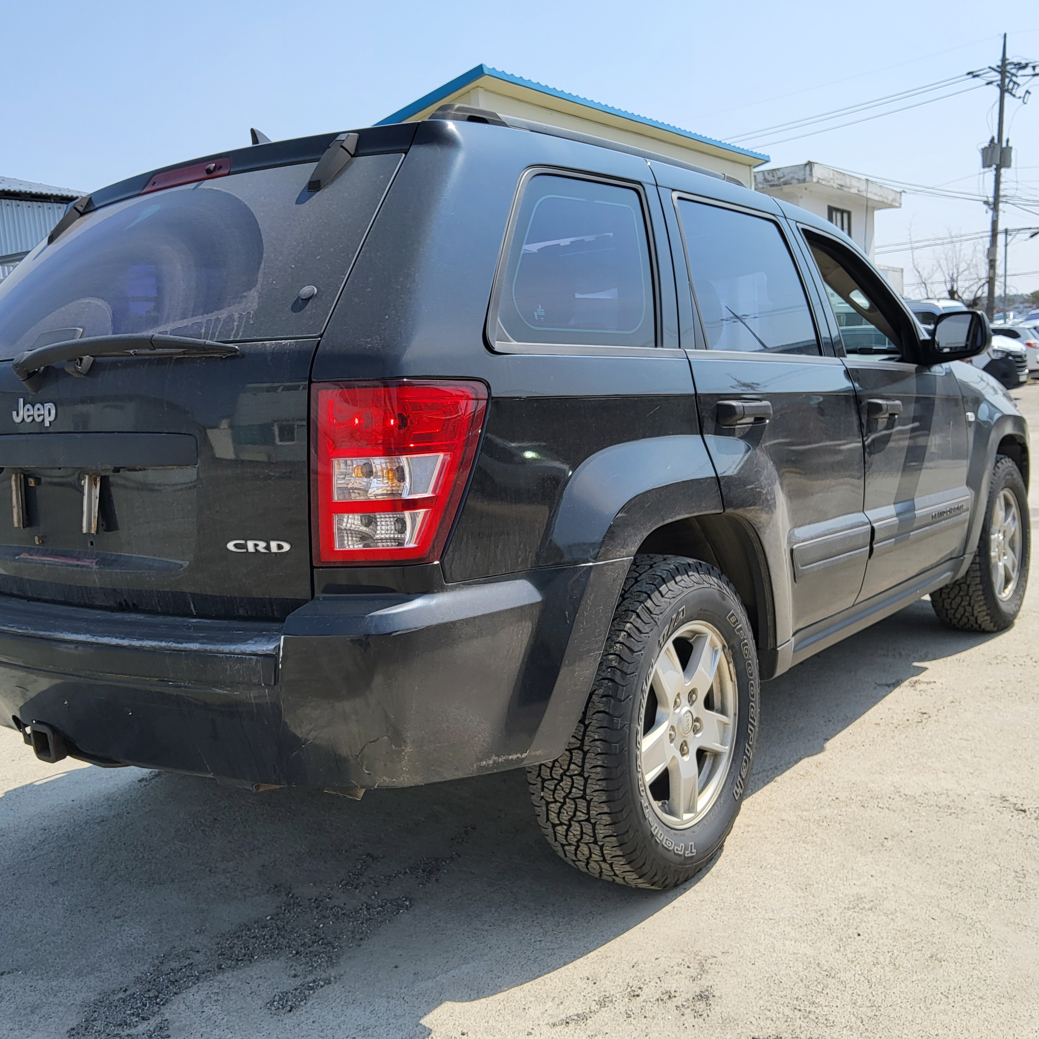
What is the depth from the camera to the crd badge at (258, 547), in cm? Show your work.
Opposite edges: (226, 546), (291, 547)
True size across the view ≈ 11.1 cm
Size in the image = √((291 − 226)² + (547 − 546)²) = 65 px
Focal length ≈ 1100 px
Distance = focal length × true size / size in the image = 1100 × 11.1 / 65 = 187.8 cm
